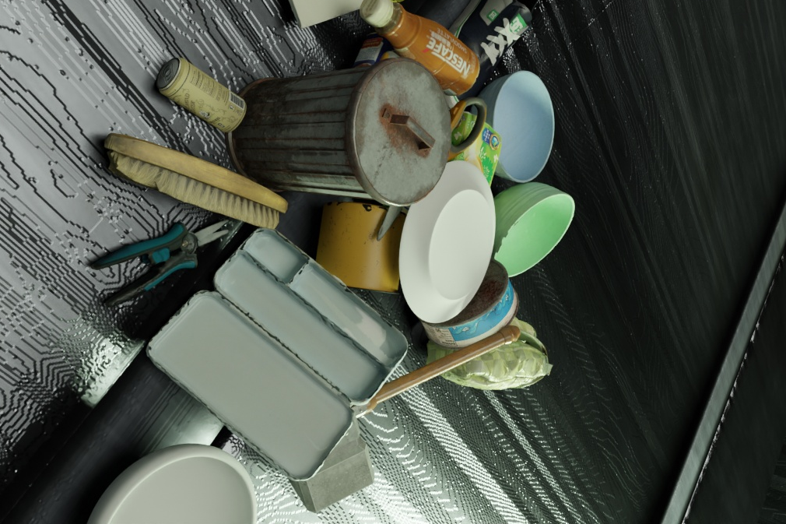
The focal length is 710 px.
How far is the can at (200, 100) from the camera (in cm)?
68.0
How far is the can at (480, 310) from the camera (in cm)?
93.0
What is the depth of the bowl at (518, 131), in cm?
99.8
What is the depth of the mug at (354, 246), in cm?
80.9
